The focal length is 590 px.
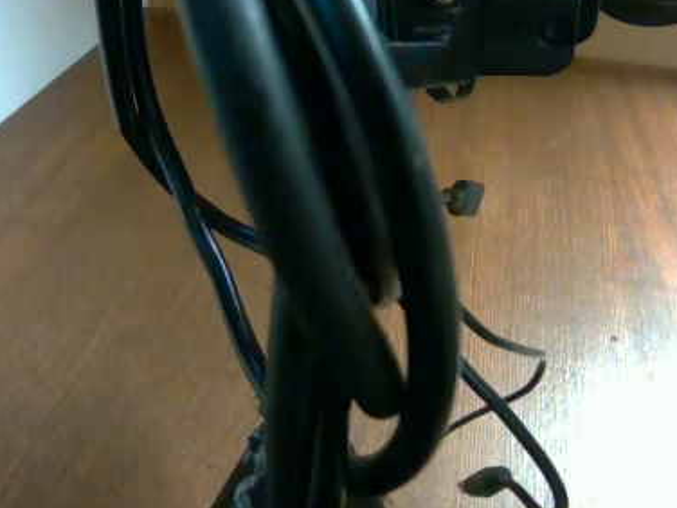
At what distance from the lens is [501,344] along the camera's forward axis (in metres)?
0.41

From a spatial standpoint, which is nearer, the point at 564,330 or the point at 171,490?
the point at 171,490

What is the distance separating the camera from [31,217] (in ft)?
1.60

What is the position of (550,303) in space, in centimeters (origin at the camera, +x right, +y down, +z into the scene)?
(15.7, 3.7, 44.4)

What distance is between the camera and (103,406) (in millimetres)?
362

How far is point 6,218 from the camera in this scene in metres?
0.49

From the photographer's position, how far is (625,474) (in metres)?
0.35

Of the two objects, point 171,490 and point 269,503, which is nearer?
point 269,503

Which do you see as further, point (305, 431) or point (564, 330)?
point (564, 330)

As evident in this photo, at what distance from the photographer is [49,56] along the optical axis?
2.144ft

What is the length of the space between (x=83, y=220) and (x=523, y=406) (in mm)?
375

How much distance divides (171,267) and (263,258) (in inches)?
2.84

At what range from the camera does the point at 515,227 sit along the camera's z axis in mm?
505

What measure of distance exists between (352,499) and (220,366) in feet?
1.09

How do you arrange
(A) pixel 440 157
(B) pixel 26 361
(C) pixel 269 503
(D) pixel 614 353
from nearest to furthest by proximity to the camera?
(C) pixel 269 503 → (B) pixel 26 361 → (D) pixel 614 353 → (A) pixel 440 157

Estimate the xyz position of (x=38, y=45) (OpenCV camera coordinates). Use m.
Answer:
(-0.334, -0.232, 0.630)

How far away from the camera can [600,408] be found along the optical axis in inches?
14.94

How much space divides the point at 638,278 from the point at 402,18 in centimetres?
41.5

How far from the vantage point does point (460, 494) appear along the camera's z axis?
0.33 meters

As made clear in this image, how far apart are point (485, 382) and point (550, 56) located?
285mm

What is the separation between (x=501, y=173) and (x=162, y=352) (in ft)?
1.15

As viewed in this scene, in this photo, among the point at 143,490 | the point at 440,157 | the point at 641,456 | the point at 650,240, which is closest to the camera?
the point at 143,490

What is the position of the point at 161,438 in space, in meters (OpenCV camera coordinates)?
(-0.107, 0.111, 0.349)
